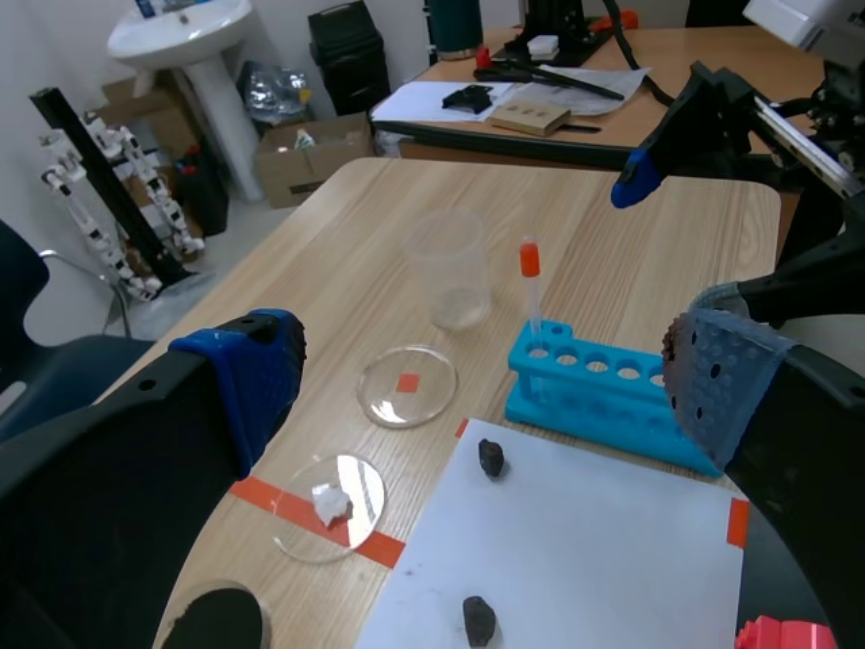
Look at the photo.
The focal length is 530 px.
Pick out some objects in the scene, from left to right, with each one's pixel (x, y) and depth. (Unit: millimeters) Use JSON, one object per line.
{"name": "blue chair", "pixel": [57, 380], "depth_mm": 1029}
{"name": "cardboard box", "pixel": [162, 118], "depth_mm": 2139}
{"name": "white sink", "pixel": [193, 39], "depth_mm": 1907}
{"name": "cardboard box", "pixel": [288, 176], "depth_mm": 2266}
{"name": "clear petri dish", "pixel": [298, 533], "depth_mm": 402}
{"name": "white crumpled piece", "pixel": [331, 503], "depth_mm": 402}
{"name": "black trash bin", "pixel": [346, 45], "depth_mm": 2277}
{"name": "clear petri dish", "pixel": [407, 387], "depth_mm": 486}
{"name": "white paper sheet", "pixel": [415, 100], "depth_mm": 949}
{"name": "clear plastic cup", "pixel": [446, 253], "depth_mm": 530}
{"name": "black rock", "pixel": [479, 617], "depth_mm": 321}
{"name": "red plastic part", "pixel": [483, 54], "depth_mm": 970}
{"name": "black rock", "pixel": [489, 453], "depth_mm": 399}
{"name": "test tube", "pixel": [530, 265], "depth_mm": 352}
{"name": "cardboard box", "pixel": [541, 119], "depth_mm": 768}
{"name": "white paper sheet", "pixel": [568, 546], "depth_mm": 358}
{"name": "white paper sheet", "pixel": [583, 103], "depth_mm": 814}
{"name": "blue test tube rack", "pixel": [592, 392], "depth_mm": 370}

